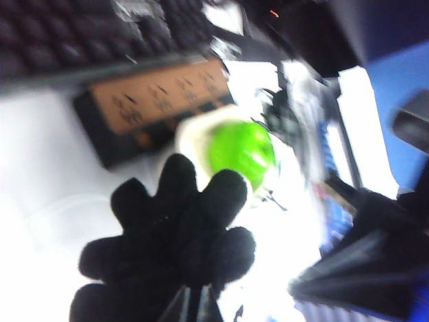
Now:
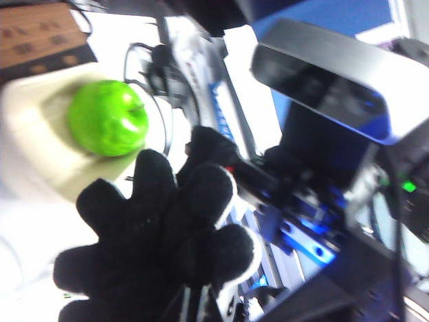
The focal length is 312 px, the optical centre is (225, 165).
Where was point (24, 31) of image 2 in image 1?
[191, 82]
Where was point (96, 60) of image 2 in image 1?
[235, 104]
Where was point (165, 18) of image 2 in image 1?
[283, 63]
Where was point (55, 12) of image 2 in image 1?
[211, 67]
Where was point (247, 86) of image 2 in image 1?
[359, 127]
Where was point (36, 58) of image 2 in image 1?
[196, 103]
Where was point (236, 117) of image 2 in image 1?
[345, 154]
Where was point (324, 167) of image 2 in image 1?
out of view
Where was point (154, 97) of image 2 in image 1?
[270, 134]
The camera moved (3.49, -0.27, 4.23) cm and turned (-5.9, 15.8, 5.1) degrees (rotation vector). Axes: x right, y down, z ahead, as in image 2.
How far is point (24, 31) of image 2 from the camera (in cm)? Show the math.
Match in image 1: (191, 82)
Lens distortion: small
With the camera's turn undone = (191, 82) rotated by (5.9, -15.8, -5.1) degrees = (86, 46)
Shift in x = 86 − 24 = 62 px
Pixels from centre = 86 − 225 = -139 px
Depth = (focal length × move right − pixels from centre × move ahead) / shift = (312 × 3.49 − (-139) × 4.23) / 62 = (1088.88 − (-587.97)) / 62 = 1676.85 / 62 = 27.0 cm
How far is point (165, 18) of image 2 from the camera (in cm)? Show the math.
Match in image 1: (283, 63)
Lens distortion: small
With the camera's turn undone = (283, 63) rotated by (5.9, -15.8, -5.1) degrees = (186, 26)
Shift in x = 186 − 165 = 21 px
Pixels from centre = 186 − 225 = -39 px
Depth = (focal length × move right − pixels from centre × move ahead) / shift = (312 × 3.49 − (-39) × 4.23) / 21 = (1088.88 − (-164.97)) / 21 = 1253.85 / 21 = 59.7 cm
